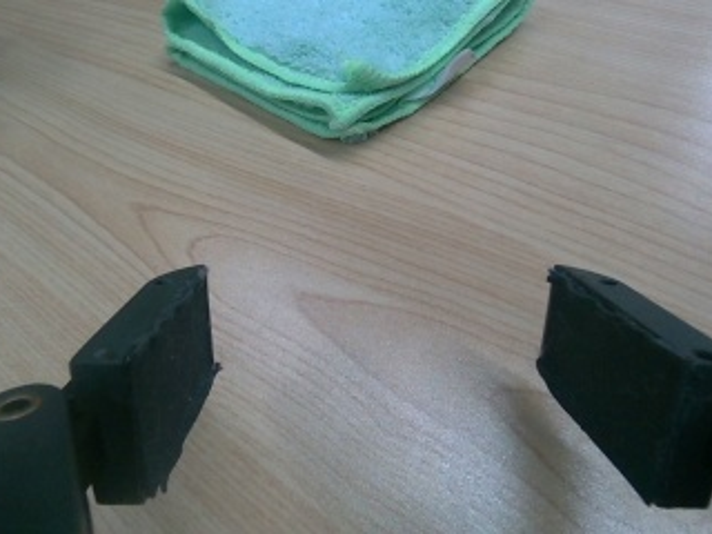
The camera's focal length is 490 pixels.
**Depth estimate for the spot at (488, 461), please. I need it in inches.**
4.1 inches

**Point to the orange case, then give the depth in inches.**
no orange case visible

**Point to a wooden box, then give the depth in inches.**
not visible

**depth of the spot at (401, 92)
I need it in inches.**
6.8 inches

